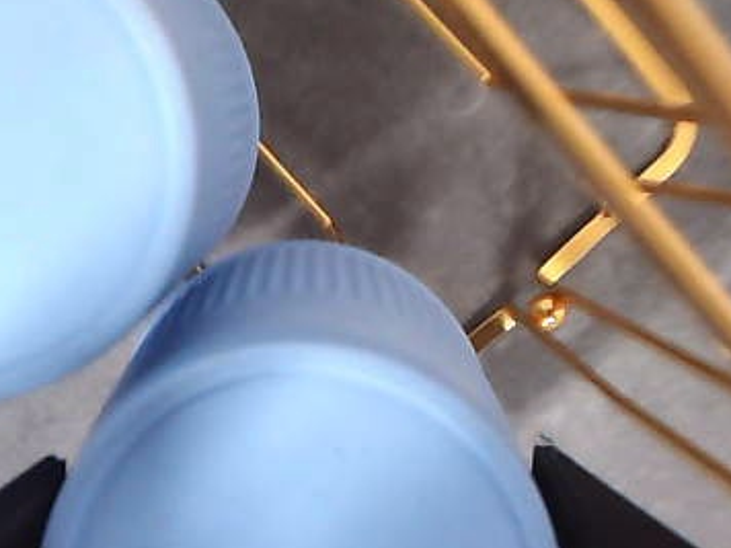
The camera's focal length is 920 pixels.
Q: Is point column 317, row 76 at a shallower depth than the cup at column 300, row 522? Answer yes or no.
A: no
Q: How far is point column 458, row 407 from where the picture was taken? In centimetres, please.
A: 10 cm
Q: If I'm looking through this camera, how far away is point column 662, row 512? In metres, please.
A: 0.28 m
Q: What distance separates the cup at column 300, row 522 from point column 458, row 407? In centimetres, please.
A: 2 cm
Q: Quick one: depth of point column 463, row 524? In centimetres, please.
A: 10 cm
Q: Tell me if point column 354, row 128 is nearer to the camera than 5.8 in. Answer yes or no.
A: no
